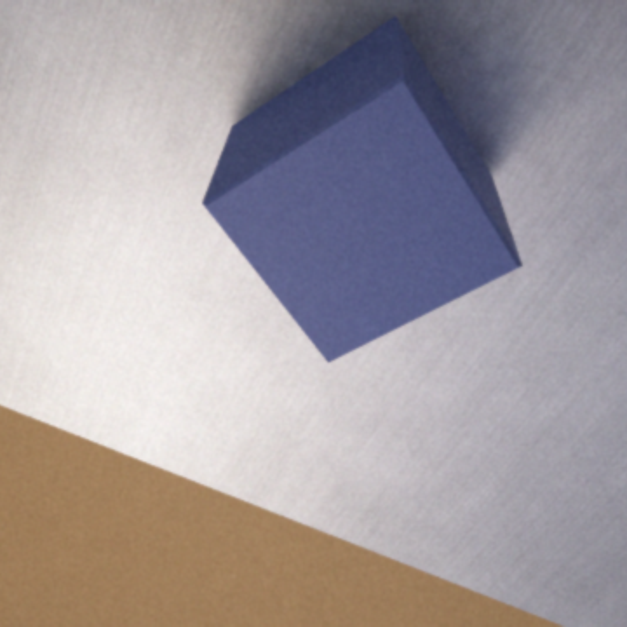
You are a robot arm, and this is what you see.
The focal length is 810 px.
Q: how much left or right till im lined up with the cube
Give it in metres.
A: 0.007 metres to the right
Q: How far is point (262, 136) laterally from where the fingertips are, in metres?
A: 0.009 metres to the left
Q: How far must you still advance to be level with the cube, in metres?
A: 0.047 metres
